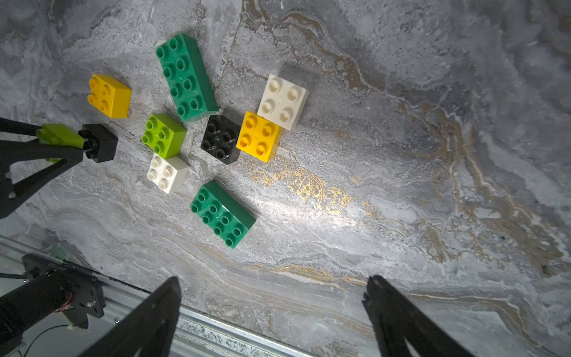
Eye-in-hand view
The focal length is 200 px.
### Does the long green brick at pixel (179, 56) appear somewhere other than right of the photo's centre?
Yes

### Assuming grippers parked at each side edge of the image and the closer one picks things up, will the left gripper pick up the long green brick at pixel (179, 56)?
Yes

